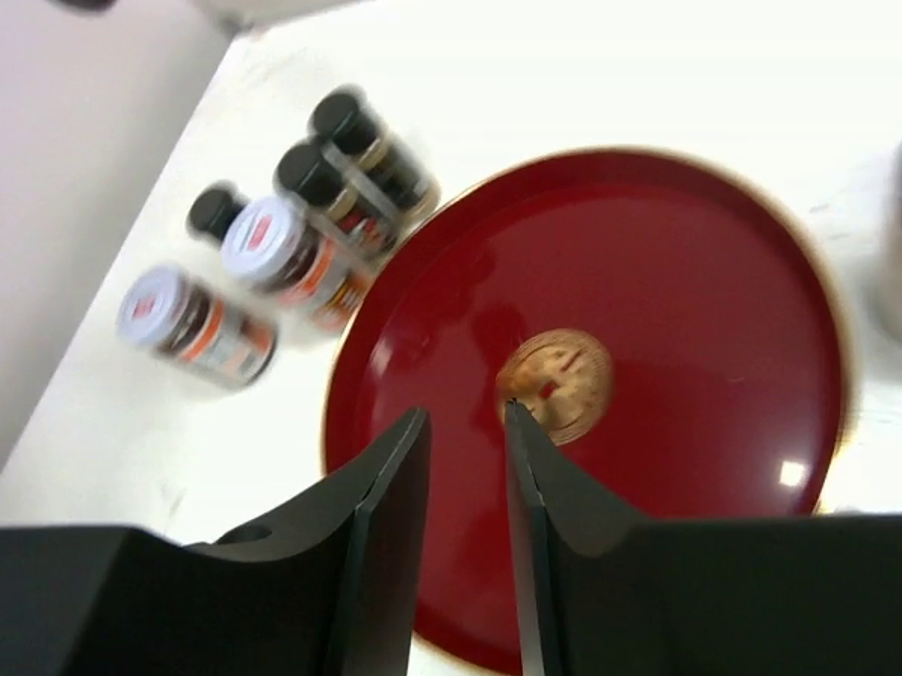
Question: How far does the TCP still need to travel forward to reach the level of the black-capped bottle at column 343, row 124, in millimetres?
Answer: about 263 mm

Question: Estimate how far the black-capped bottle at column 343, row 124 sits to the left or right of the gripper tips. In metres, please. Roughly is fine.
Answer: left by 0.08 m

